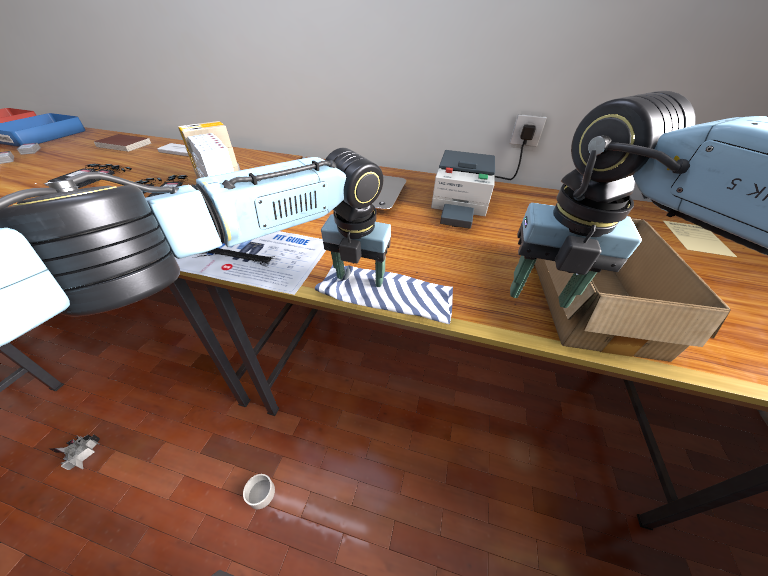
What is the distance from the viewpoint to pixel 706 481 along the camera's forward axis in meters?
1.034

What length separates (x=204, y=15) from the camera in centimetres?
97.1

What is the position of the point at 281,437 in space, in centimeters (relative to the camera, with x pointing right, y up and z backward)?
(-37.3, -54.5, -109.8)

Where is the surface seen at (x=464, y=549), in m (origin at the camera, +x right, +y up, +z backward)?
(0.235, -0.765, -0.882)

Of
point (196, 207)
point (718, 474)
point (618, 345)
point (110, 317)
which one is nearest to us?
point (196, 207)

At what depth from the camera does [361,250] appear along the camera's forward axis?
0.516 m

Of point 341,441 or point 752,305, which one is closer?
point 752,305

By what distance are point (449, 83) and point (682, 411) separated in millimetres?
1539

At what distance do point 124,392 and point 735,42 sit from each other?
218.2 cm

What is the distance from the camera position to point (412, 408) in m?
1.195

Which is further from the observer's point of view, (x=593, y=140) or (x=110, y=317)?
(x=110, y=317)

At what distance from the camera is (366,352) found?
4.550 ft

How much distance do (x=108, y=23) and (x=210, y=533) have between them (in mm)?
1732

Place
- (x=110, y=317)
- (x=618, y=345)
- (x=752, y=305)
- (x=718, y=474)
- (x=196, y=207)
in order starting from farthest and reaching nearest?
(x=110, y=317) → (x=718, y=474) → (x=752, y=305) → (x=618, y=345) → (x=196, y=207)

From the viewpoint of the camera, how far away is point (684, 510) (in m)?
0.804

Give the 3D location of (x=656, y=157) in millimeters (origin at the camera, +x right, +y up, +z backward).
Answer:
(212, 101, -234)

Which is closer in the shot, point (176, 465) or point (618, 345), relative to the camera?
point (618, 345)

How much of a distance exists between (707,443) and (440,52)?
1.662m

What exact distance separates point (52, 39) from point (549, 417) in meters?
2.416

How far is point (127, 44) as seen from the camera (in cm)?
109.5

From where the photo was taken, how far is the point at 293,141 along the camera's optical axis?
1.164 meters

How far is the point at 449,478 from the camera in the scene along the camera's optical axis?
3.336 feet

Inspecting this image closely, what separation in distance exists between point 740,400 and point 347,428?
1.019m
